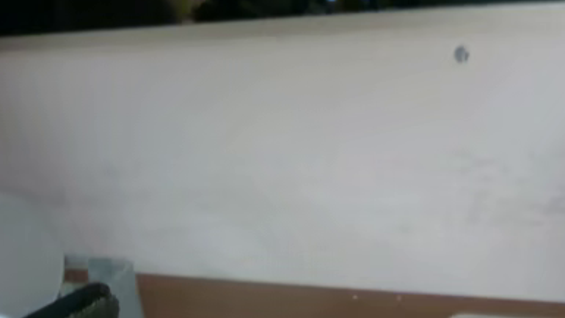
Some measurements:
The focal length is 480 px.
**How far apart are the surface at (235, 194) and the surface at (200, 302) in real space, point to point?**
about 6.4 inches

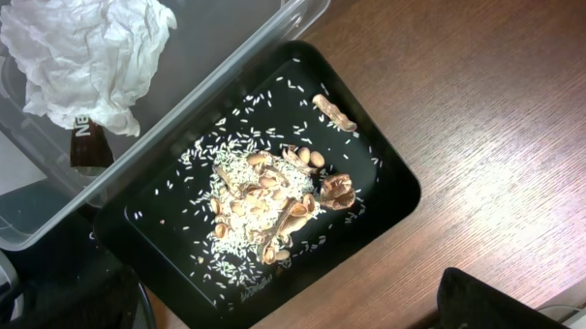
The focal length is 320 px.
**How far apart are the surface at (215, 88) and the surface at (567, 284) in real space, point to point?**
about 16.5 inches

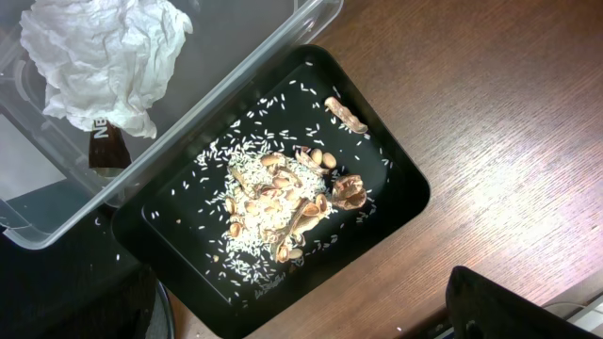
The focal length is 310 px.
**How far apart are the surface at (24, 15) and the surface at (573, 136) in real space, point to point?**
about 20.1 inches

